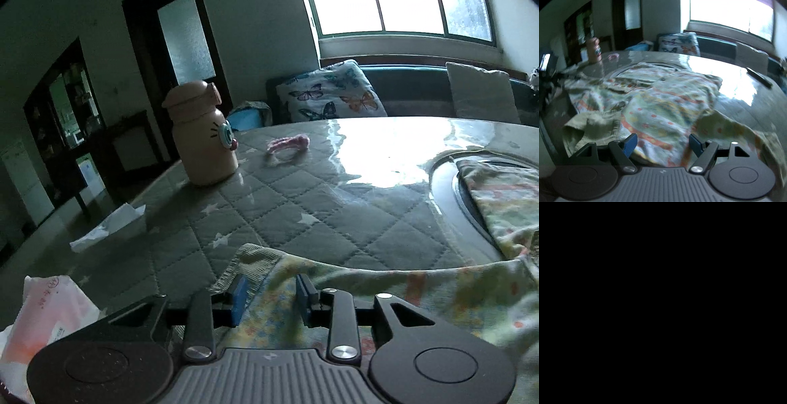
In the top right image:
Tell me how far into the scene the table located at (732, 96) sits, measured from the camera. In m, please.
0.276 metres.
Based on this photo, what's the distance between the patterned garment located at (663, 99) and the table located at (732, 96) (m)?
Straight line: 0.194 metres.
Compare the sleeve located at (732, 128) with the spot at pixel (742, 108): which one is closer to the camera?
Closer: the sleeve located at (732, 128)
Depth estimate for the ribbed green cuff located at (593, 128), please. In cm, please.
Its depth is about 16.2 centimetres.
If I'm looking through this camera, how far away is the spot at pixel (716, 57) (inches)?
Around 62.5 inches.
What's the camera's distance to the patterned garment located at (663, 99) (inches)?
It's about 9.9 inches away.
